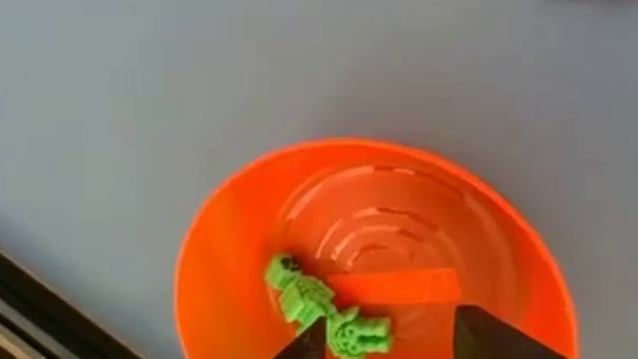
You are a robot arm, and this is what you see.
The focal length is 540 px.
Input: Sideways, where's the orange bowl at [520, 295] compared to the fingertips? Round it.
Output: 5 centimetres to the right.
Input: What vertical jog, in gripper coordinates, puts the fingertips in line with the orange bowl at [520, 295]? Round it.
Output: 2 centimetres down.
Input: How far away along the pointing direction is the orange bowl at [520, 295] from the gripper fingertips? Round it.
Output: 6 centimetres.
